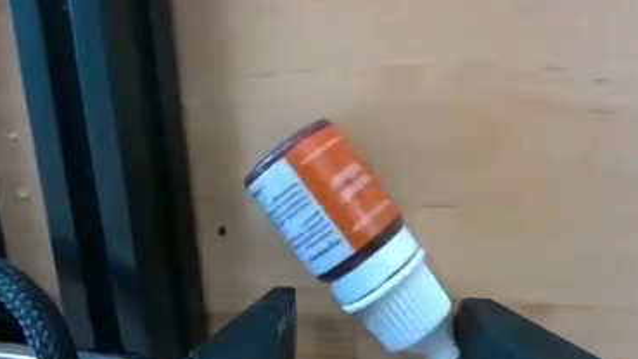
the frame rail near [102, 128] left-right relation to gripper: left
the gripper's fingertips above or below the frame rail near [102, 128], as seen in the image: below
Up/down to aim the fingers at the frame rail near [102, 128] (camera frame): up
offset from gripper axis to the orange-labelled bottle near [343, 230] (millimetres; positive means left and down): +8, -22
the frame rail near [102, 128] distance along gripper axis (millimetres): 8
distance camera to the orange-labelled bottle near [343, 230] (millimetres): 93
